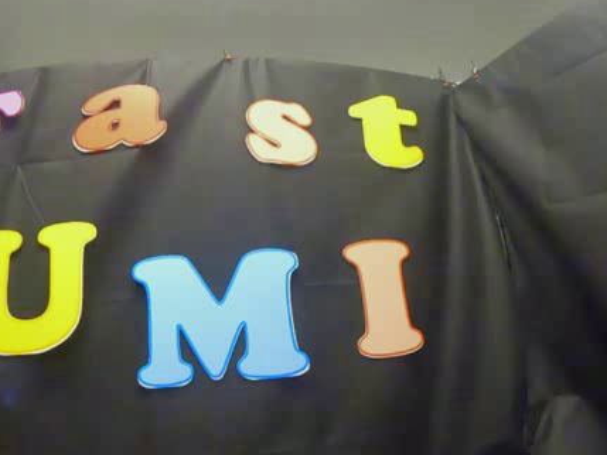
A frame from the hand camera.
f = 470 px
Q: In three-dimensional space, how far apart are pixel (326, 341) and pixel (167, 430), in centimetres? Number only.
A: 41.2
Q: Could you estimate how far pixel (321, 452) is from the camera, in centimetres? Number only.
A: 85.9
Q: I want to know how far pixel (167, 430) is from the camera. In centimetres, please. Number only.
A: 81.0
